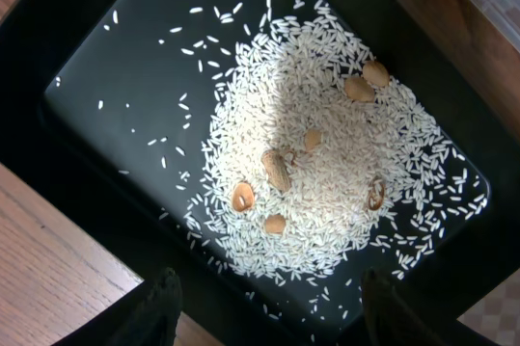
**Determine the left-right offset of the black tray @ x=29, y=48 from the fingertips.**
0.120 metres left or so.

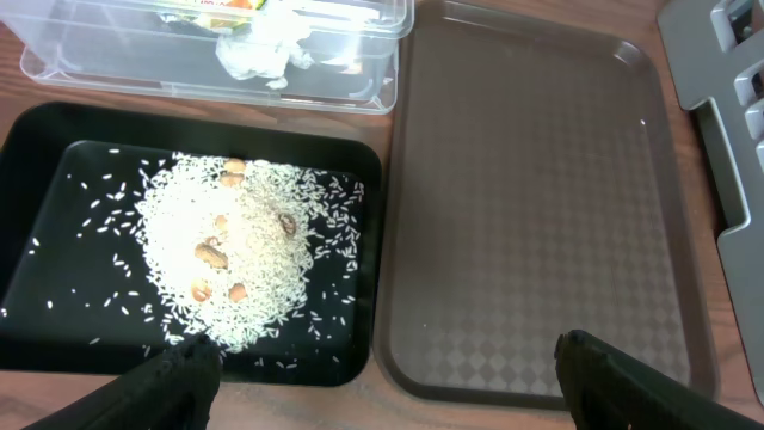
**Determine the left-right offset of the black tray @ x=45, y=335 from the fingertips.**
0.238 metres left or so.

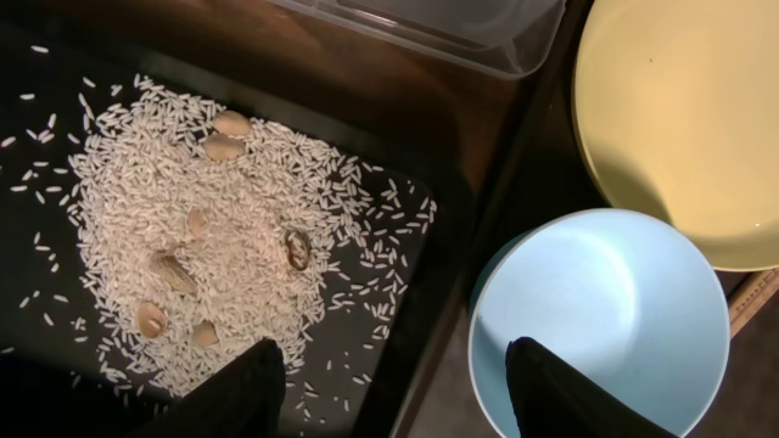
**Determine the left-right offset of the light blue bowl @ x=599, y=285 from the fingertips.**
0.115 metres right or so.

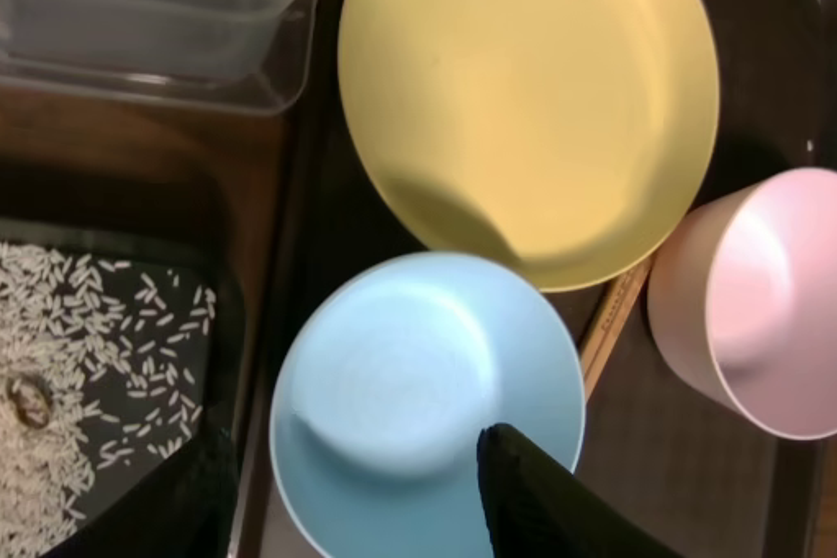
**Determine the left-right offset of the light blue bowl @ x=434, y=355 from the fingertips.**
0.037 metres right or so.

